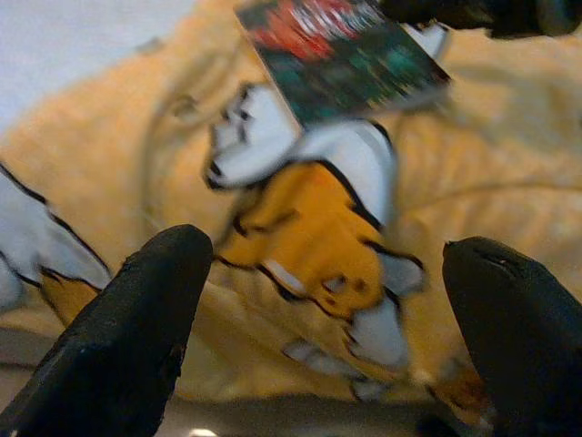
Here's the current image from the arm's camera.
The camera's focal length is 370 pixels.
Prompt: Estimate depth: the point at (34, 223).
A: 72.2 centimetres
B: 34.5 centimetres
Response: B

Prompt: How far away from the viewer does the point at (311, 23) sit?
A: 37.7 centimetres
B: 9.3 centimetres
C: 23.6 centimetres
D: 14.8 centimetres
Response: A

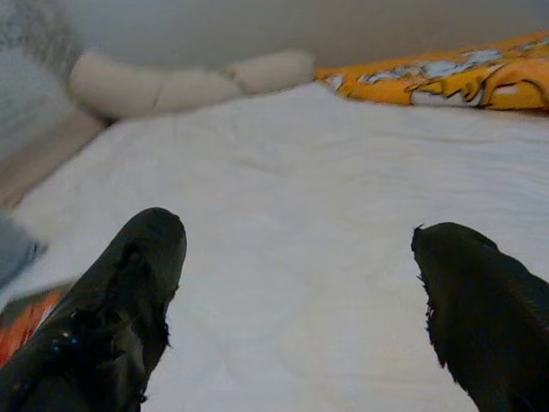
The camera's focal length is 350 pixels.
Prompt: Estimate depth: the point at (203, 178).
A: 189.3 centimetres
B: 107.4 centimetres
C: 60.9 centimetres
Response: C

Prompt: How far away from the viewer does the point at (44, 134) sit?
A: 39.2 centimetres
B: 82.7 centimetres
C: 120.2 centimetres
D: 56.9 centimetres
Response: B

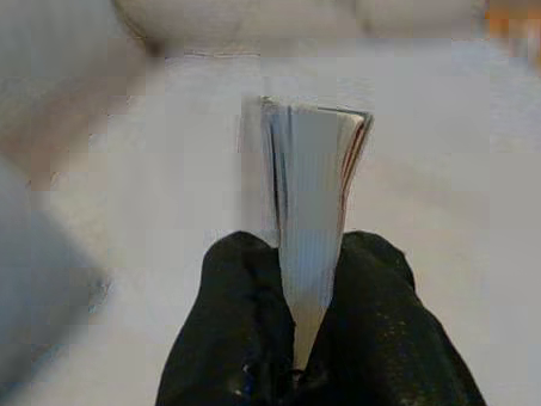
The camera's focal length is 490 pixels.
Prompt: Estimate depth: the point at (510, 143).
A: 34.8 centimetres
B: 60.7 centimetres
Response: B

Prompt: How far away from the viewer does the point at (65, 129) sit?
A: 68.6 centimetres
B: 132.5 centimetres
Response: A

